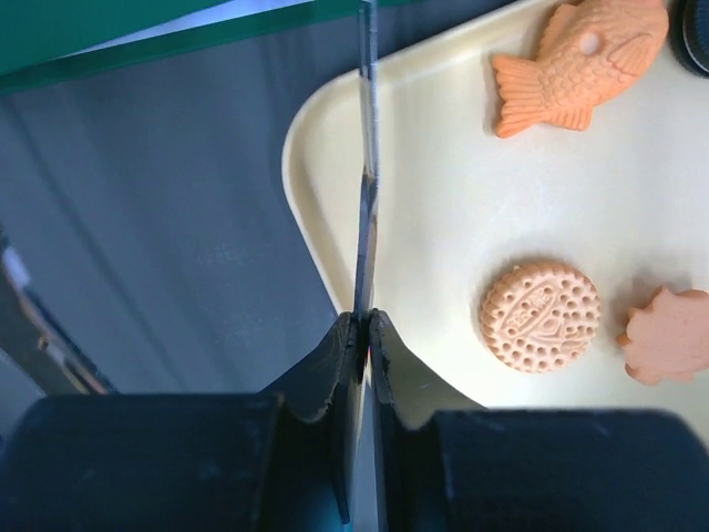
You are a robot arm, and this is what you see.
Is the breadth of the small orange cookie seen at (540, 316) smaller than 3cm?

no

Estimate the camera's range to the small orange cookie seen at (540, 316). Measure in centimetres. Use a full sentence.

Relative to the camera, the small orange cookie seen at (540, 316) sits at a depth of 17.9cm.

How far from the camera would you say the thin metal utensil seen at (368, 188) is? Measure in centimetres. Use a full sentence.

Looking through the camera, the thin metal utensil seen at (368, 188) is about 16.9cm away.

